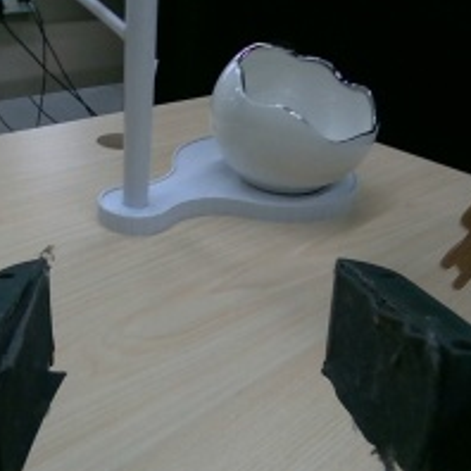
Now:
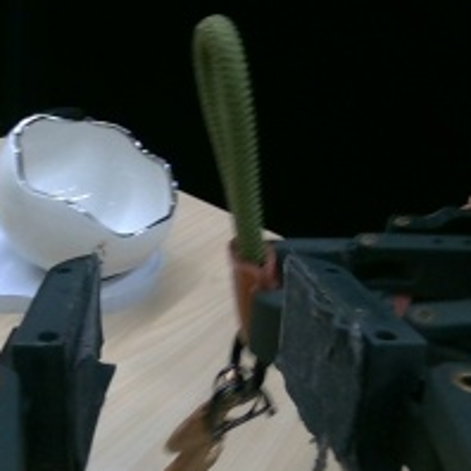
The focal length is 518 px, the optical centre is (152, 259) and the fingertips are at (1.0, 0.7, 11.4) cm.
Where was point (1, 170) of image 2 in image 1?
[221, 91]
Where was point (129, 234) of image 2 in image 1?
[341, 141]
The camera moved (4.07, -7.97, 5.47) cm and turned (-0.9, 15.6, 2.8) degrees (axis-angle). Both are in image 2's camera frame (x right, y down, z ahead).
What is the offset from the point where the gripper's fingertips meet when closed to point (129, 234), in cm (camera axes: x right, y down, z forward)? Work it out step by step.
In image 1: (341, 141)
Lens distortion: small
Without the rotation = (341, 141) rotated by (0.9, -15.6, -2.8) degrees = (187, 134)
Disparity in y = 134 - 234 = -100 px
Pixels from centre = 134 - 259 = -125 px
Depth = (focal length * move down - pixels from centre * move ahead) / disparity = (518 * (-7.97) - (-125) * 5.47) / (-100) = (-4128.46 - (-683.75)) / (-100) = -3444.71 / (-100) = 34.4 cm
Right of the camera = (x - centre x) * depth / focal length = (129 - 152) * 34.4 / 518 = -1.5 cm
Down from the camera = (y - centre y) * depth / focal length = (234 - 259) * 34.4 / 518 = -1.7 cm
From the fingertips = (right, down, depth) - fingertips = (-1.5, -1.7, 34.4) - (1.0, 0.7, 11.4) = (-2.5, -2.4, 23.0) cm
Between the fingers? no
